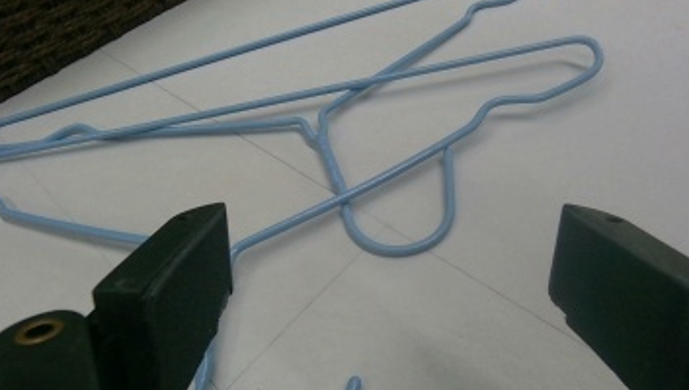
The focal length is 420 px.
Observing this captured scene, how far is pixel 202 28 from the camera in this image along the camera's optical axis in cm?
32.8

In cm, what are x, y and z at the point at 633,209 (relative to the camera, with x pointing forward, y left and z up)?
(17.2, -11.9, -0.6)

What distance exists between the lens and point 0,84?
29.4 centimetres

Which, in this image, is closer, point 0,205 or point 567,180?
point 567,180

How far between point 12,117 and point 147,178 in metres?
0.132

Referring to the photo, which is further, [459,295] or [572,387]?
[459,295]

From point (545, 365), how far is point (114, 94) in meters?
0.293

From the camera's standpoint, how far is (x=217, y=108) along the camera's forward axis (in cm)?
25.9

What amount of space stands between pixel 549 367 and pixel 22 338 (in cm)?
14.3

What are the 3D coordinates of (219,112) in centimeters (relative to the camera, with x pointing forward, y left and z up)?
(25.2, 7.3, 4.9)

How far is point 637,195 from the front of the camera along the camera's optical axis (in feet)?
0.577

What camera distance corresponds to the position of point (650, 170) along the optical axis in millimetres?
183

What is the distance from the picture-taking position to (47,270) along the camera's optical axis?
0.195 m

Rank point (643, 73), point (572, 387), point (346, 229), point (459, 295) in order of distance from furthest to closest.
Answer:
point (643, 73) > point (346, 229) > point (459, 295) > point (572, 387)

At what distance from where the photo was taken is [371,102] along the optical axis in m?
0.241

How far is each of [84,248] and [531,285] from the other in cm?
19.9

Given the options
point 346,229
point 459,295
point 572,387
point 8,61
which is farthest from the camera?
point 8,61

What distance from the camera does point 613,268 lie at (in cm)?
7.8

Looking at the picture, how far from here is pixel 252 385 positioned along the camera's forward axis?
148 millimetres

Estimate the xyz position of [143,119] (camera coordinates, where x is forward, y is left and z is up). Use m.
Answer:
(0.263, 0.123, 0.046)

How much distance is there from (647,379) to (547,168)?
0.442 feet

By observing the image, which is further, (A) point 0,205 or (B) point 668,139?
(A) point 0,205

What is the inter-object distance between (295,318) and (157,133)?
15.2 cm
